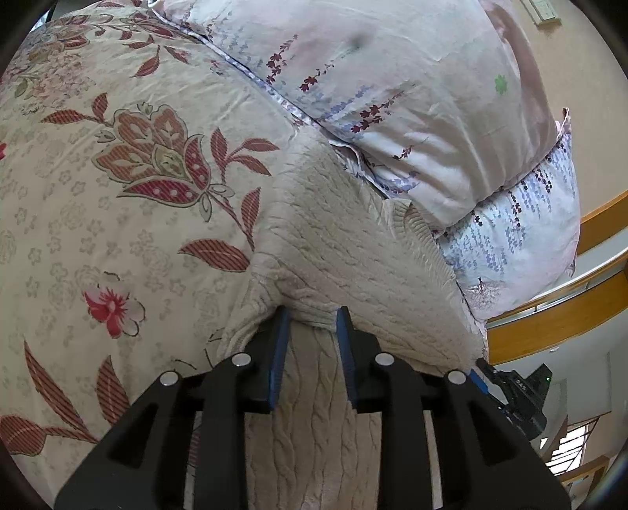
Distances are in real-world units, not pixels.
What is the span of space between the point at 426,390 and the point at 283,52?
245mm

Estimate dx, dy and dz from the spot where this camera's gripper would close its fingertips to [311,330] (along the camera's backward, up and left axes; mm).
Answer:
(-5, -9, 0)

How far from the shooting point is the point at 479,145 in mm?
207

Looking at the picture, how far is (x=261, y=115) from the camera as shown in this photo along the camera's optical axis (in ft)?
0.586

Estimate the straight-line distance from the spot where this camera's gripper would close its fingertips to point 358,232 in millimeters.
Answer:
96

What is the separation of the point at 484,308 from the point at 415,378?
0.548 metres

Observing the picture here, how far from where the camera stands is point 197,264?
10.3 cm

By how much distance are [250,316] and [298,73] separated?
0.201 m

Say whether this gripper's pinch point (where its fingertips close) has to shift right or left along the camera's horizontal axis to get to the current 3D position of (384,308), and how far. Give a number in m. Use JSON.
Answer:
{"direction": "right", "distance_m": 0.057}

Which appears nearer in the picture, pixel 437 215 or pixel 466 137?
pixel 466 137

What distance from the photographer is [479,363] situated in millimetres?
286

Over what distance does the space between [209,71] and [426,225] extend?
0.309 metres

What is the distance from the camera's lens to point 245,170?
0.145 metres

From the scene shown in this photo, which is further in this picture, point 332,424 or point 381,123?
point 381,123

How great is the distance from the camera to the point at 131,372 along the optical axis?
2.51 inches

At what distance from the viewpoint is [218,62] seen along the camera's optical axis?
163mm

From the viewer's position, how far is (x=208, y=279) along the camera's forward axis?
10.4 centimetres

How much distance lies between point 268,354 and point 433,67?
24.4 centimetres

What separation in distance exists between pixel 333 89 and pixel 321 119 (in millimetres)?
40

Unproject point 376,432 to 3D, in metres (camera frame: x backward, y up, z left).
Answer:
(-0.133, -0.126, -0.045)

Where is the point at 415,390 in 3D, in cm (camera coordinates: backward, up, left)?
(-6.1, -4.2, -3.2)

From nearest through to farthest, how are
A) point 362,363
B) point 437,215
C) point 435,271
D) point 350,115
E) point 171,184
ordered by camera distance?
1. point 362,363
2. point 171,184
3. point 350,115
4. point 437,215
5. point 435,271

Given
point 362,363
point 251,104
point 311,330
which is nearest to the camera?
point 362,363

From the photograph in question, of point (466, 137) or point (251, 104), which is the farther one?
point (466, 137)

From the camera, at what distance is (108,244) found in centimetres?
7.3

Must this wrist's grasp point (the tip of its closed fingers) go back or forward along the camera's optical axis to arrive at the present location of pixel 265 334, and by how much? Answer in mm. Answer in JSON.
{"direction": "back", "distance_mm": 37}

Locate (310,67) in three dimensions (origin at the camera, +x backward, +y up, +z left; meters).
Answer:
(-0.162, 0.163, 0.002)
